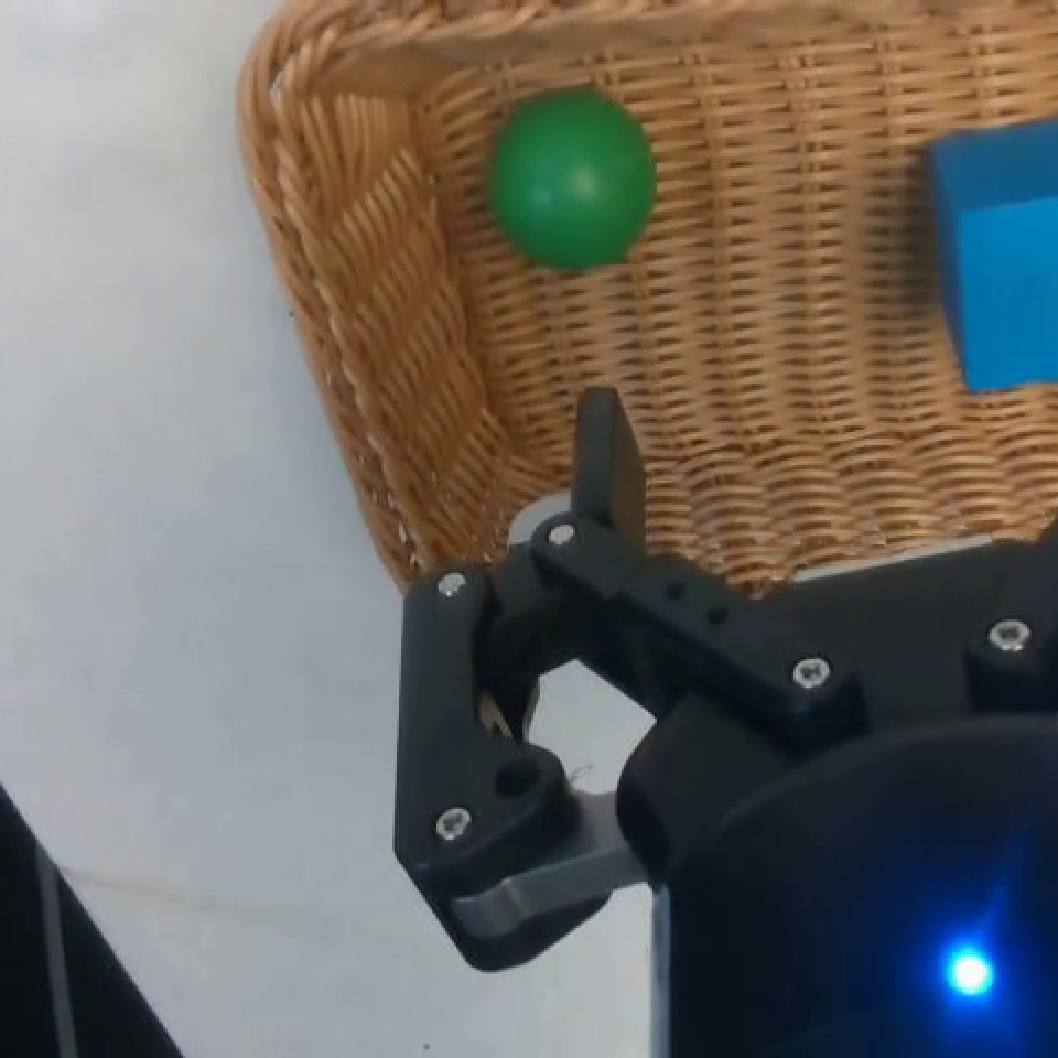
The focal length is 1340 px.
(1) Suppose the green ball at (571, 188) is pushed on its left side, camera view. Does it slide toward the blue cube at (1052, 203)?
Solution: yes
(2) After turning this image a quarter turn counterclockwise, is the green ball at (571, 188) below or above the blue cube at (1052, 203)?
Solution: below
